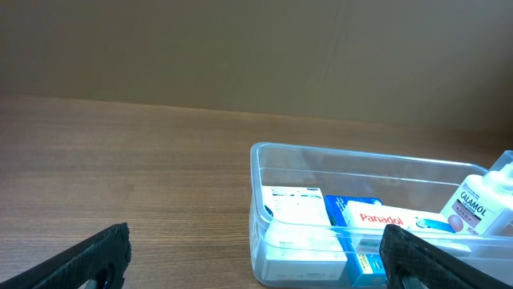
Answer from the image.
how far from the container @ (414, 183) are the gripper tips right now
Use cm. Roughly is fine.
Approximately 33 cm
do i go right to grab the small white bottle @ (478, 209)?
Yes
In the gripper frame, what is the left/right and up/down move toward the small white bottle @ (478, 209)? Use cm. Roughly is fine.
26 cm to the right, 13 cm down
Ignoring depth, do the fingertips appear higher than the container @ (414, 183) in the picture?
No
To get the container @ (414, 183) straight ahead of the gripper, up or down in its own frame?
Down
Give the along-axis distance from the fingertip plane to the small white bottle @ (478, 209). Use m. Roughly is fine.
Approximately 0.17 m
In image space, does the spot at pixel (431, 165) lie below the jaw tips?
No
